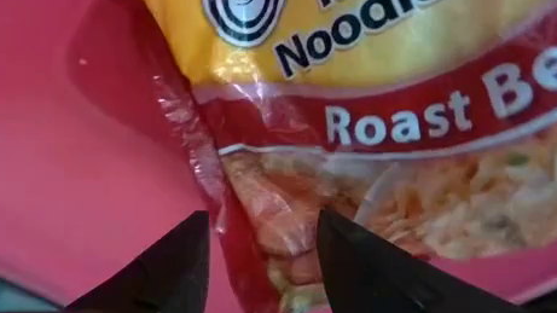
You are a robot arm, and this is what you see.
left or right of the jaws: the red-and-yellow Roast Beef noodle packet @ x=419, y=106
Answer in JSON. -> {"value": "right"}
